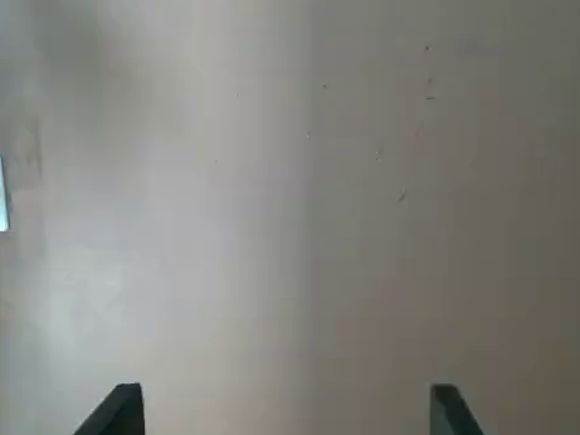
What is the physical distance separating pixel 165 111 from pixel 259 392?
0.373 metres

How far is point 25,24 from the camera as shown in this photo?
2.001 ft

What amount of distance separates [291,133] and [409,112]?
141mm

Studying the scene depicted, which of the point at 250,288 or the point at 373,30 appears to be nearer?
the point at 373,30

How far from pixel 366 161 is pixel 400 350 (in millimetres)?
236

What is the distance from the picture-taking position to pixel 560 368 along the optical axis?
574 mm

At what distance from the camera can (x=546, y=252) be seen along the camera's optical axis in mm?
561

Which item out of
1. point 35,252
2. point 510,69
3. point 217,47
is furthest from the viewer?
point 35,252

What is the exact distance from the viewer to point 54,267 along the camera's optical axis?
64.2cm

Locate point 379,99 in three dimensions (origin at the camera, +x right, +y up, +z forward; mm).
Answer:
(105, 138, 566)

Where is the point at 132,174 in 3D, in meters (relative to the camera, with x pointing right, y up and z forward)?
(-0.194, 0.054, 0.614)

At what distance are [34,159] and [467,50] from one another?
1.782 ft

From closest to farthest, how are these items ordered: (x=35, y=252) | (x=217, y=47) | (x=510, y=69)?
(x=510, y=69) → (x=217, y=47) → (x=35, y=252)

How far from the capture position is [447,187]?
0.568 meters

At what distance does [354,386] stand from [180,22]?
0.494m

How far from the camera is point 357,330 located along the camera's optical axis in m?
0.600

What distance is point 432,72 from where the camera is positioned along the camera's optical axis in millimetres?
555

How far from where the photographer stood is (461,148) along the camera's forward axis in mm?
561

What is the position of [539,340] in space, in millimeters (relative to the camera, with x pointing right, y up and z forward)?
(303, -149, 573)

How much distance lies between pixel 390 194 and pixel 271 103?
179 mm

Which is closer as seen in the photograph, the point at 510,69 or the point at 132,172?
the point at 510,69

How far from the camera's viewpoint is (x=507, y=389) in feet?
1.918
